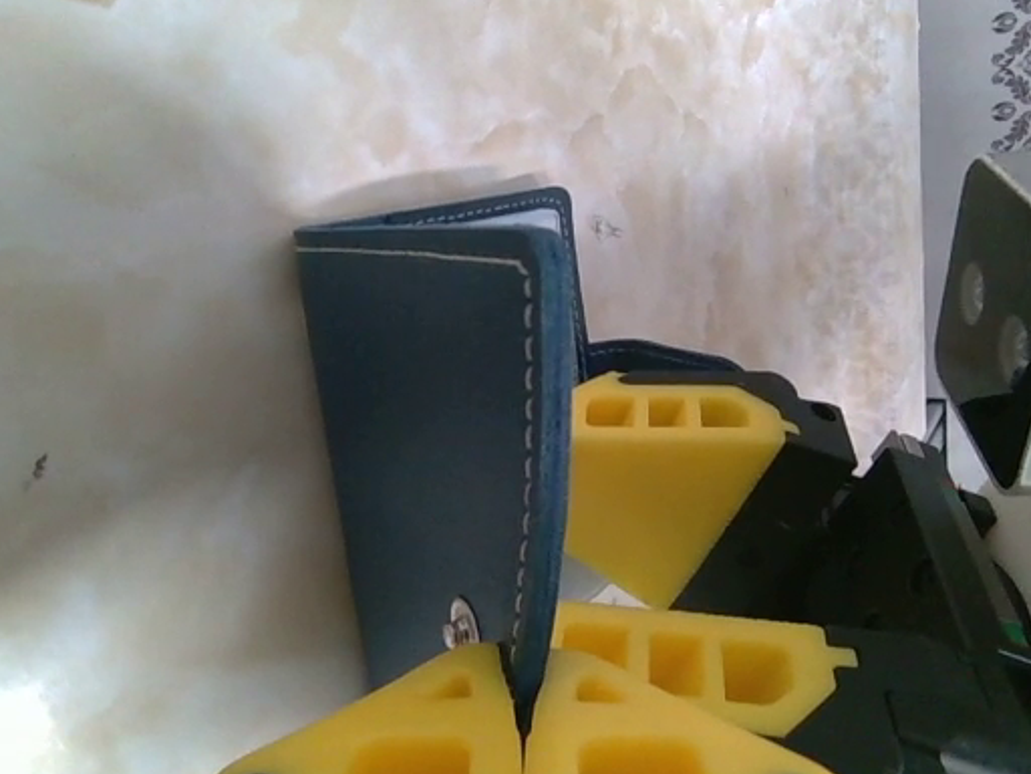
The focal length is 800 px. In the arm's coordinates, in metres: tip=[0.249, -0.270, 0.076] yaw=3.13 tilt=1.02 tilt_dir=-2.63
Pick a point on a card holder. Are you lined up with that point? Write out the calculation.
Card holder: pixel (431, 438)
Where the gripper would land if lowered straight down: (215, 607)
Gap right in the picture ≈ 0.002 m
Gap up in the picture ≈ 0.030 m
Picture right, in the arm's axes = (cos(yaw), sin(yaw)) = (cos(3.13), sin(3.13)) = (-1.000, 0.012)
Picture up, in the arm's axes = (-sin(yaw), cos(yaw)) = (-0.012, -1.000)
Move = gap right × picture right + gap up × picture up = 0.002 × (-1.000, 0.012) + 0.030 × (-0.012, -1.000) = (-0.002, -0.030) m
Goal = tip + move = (0.249, -0.270) + (-0.002, -0.030) = (0.247, -0.300) m
Distance to move = √((-0.002)² + (-0.030)²) = 0.030 m
Lined up (within 0.02 m)? 0.030 ≥ 0.02, so no
